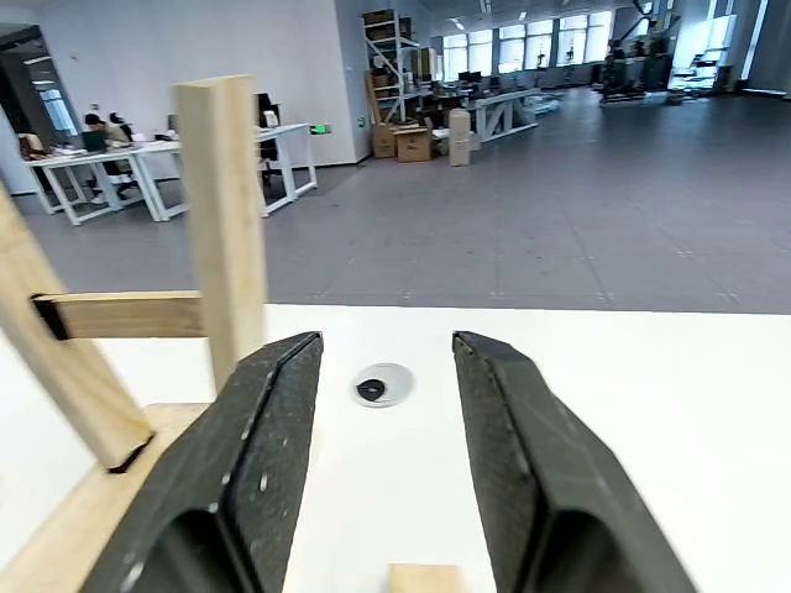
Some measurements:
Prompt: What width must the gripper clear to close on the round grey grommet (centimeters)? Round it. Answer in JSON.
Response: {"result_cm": 5}

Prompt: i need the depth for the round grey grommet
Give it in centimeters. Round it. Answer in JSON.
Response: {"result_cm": 30}

